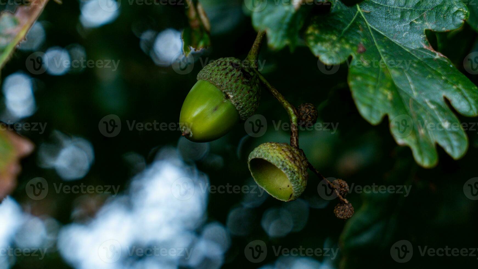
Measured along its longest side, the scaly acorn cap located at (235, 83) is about 1.8 cm.
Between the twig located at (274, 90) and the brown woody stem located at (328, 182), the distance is 2.9 cm.
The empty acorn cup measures 1.7 cm across.
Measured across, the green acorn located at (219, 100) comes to 1.8 cm.
